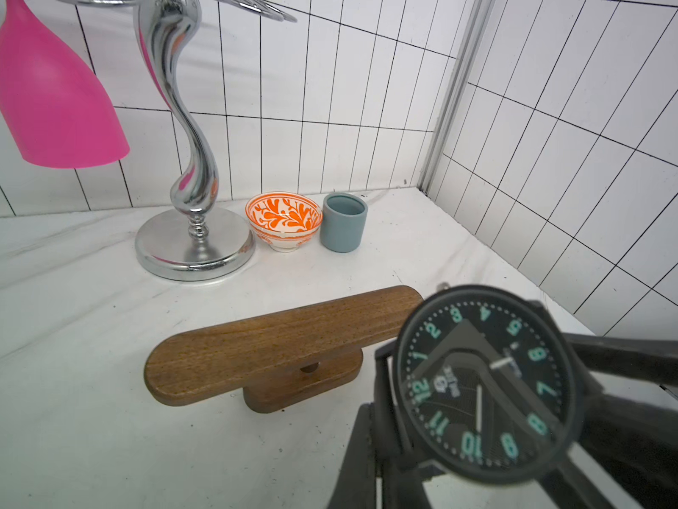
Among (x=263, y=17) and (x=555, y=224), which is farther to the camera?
(x=555, y=224)

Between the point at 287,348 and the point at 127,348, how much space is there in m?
0.18

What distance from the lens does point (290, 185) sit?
645 millimetres

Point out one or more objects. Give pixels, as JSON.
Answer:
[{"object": "watch", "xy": [488, 387]}]

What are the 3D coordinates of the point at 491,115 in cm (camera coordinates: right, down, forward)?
(35.5, -30.1, 62.0)

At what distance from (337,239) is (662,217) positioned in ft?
1.73

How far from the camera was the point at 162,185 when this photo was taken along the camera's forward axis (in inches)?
21.08

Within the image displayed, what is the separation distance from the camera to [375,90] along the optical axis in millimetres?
606

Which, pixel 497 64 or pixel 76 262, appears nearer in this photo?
pixel 76 262

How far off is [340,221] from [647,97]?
1.698 ft

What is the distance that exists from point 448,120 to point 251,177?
0.51 metres

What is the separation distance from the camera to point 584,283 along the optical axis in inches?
19.99

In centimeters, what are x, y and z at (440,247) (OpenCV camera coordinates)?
(20.9, -1.4, 55.2)

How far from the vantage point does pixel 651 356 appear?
76mm

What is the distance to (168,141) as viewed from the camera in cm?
50.3

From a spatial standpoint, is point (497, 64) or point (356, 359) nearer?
point (356, 359)

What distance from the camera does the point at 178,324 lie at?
1.128 feet

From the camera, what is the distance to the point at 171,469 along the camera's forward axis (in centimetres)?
24.5
